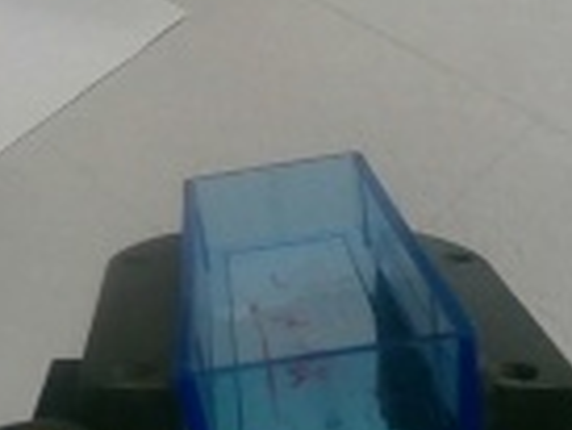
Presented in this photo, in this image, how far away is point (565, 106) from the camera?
0.25 meters

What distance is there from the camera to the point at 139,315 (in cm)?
8.9

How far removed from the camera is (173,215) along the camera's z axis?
0.23 m

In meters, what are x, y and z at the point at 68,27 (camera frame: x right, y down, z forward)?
(-0.068, -0.059, 0.282)

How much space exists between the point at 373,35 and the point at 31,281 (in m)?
0.12

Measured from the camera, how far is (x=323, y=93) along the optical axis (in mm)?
257

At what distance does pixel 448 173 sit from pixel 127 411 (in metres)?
0.17

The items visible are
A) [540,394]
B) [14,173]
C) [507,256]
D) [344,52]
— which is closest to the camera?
[540,394]

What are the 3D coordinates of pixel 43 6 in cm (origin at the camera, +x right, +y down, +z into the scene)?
(-7.8, -6.7, 29.0)

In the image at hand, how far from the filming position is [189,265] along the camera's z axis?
105 millimetres

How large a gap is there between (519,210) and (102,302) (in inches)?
6.16

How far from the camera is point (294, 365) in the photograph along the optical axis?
7.8 centimetres

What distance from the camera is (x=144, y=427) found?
76 millimetres

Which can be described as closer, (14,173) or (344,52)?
(14,173)

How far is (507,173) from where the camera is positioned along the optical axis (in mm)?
236

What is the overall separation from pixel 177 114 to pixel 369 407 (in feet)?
0.61

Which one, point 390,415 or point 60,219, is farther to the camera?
point 60,219

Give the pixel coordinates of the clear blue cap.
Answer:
[319, 323]
